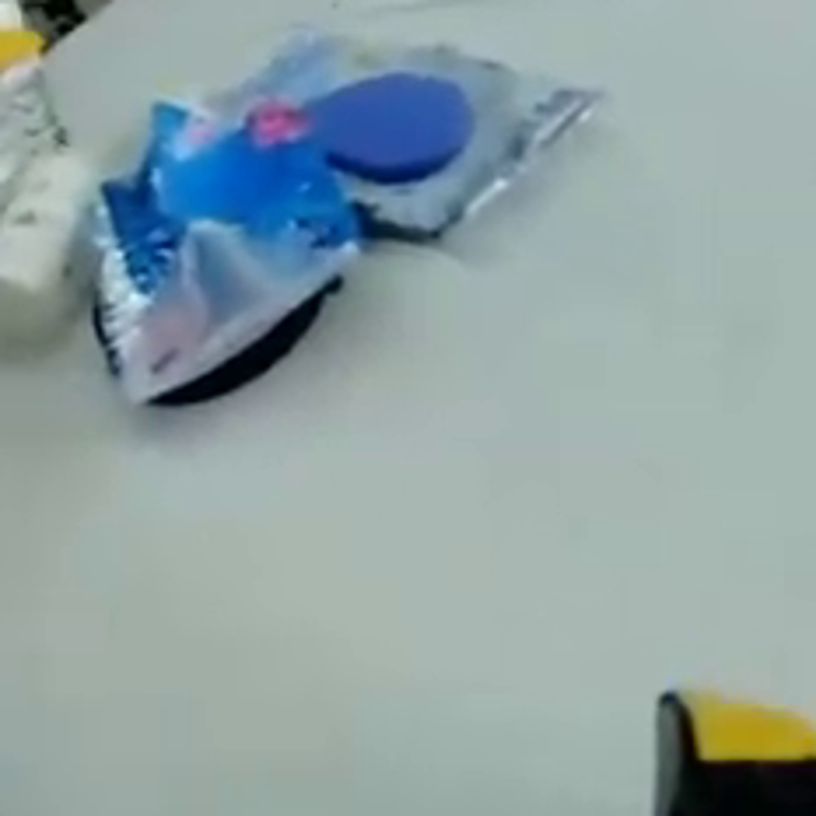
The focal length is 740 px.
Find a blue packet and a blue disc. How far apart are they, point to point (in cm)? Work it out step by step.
Blue packet: at (229, 229), depth ≈ 23.4 cm
Blue disc: at (400, 124), depth ≈ 33.2 cm
Gap in the image plane ≈ 10.0 cm
Depth gap = 33.2 - 23.4 = 9.8 cm
Total distance = √(gap in the image plane² + depth gap²) = √(10.0² + 9.8²) = 14.0 cm
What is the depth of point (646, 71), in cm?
31.2
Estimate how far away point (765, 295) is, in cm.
20.4
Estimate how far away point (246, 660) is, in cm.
19.7
